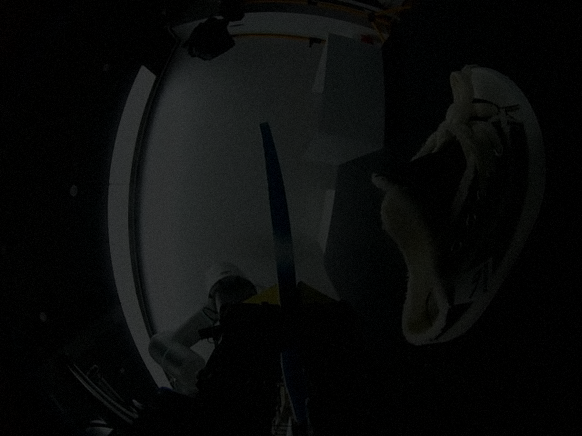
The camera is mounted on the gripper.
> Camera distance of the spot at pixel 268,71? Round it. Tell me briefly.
1.4 metres.
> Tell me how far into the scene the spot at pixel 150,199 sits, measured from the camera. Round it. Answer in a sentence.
It's 1.4 metres away.
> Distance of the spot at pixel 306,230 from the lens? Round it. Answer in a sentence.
It's about 1.6 metres away.
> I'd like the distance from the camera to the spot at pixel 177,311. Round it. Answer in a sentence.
It's about 1.6 metres away.
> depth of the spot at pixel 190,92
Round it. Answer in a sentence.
The depth is 1.3 metres.
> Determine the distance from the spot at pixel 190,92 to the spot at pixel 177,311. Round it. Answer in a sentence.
That's roughly 2.2 metres.
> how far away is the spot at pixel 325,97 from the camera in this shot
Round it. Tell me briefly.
Close to 0.3 metres.
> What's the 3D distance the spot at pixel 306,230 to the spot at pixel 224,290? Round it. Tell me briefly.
Roughly 1.3 metres.
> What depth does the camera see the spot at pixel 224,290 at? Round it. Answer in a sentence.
Its depth is about 0.3 metres.
